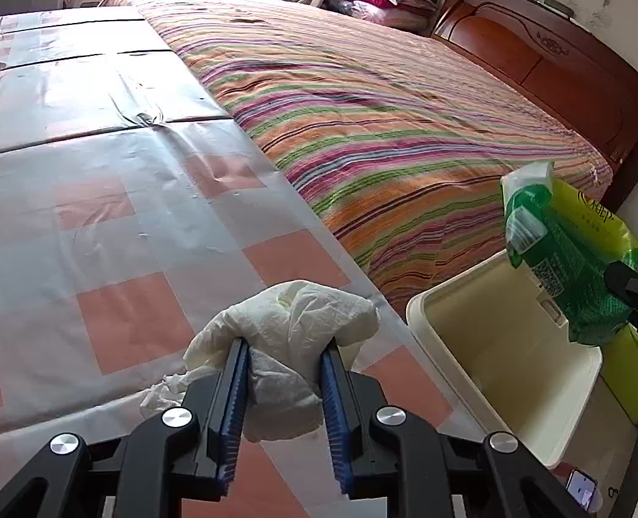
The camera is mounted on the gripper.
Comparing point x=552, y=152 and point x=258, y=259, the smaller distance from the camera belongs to point x=258, y=259.
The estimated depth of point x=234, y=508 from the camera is 0.136 metres.
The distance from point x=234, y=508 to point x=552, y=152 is 1.196 metres.
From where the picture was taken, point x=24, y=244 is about 0.184 metres away.
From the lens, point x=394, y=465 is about 0.065 metres away.
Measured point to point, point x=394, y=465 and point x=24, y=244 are 0.241 metres apart.
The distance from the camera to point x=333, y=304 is 0.122 metres.
